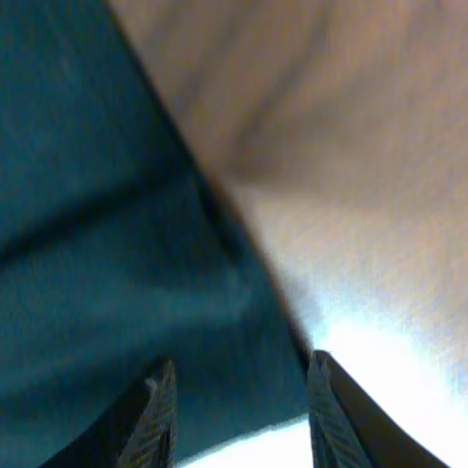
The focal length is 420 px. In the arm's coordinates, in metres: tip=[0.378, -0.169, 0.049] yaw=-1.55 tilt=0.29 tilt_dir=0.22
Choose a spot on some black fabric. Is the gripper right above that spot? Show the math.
Black fabric: pixel (42, 261)
Where the gripper would land: (249, 304)
Error right in the picture: about -0.076 m
Error up in the picture: about 0.016 m
Picture right, in the arm's axes = (cos(yaw), sin(yaw)) = (cos(-1.55), sin(-1.55)) = (0.021, -1.000)
Picture up, in the arm's axes = (-sin(yaw), cos(yaw)) = (1.000, 0.021)
Move = error right * picture right + error up * picture up = -0.076 * (0.021, -1.000) + 0.016 * (1.000, 0.021) = (0.014, 0.076) m
Goal = tip + move = (0.378, -0.169) + (0.014, 0.076) = (0.392, -0.093) m
Length of the move = sqrt(0.014^2 + 0.076^2) = 0.077 m
Lined up (within 0.02 m)? 0.077 >= 0.02, so no
